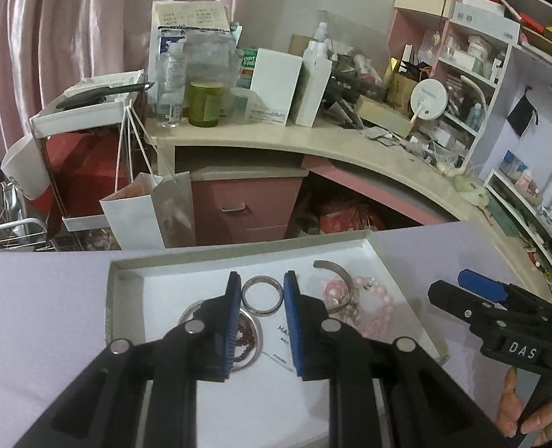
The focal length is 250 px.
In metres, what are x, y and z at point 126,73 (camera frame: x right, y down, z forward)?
(-0.430, -0.441, 0.528)

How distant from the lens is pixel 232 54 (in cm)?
46.7

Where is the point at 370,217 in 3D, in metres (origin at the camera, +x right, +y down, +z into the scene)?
(0.364, -0.022, 0.909)

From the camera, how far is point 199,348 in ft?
0.231

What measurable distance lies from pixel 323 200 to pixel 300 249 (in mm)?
756

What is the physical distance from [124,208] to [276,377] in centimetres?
39.9

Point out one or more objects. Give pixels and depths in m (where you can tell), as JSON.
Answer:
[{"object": "white paper bag", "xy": [151, 214], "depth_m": 0.425}, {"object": "metal ring", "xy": [263, 293]}]

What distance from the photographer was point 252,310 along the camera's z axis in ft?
0.711

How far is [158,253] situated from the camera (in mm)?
212

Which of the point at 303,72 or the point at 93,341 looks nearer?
the point at 93,341

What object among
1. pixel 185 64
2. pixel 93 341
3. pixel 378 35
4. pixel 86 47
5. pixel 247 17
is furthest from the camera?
pixel 378 35

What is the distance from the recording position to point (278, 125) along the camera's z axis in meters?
0.603

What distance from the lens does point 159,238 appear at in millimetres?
461

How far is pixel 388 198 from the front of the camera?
1.992 feet

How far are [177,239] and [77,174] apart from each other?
0.937 ft

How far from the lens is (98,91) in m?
0.360

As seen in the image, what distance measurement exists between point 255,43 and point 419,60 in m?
0.782

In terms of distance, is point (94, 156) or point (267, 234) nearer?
point (94, 156)
